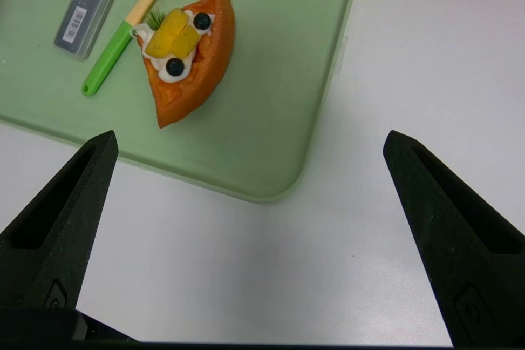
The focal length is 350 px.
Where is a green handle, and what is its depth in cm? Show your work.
Location: (107, 60)
Edges: (84, 94), (130, 24)
Size in the image = √((130 - 84)² + (94 - 24)²) = 84 px
True size ≈ 7.7 cm
Depth = focal length × true size / size in the image = 350 × 7.7 / 84 = 32.1 cm
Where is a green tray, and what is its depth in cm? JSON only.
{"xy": [231, 149], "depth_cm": 28.4}
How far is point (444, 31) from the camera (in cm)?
24.7
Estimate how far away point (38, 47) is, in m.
0.356
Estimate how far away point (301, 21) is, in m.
0.277
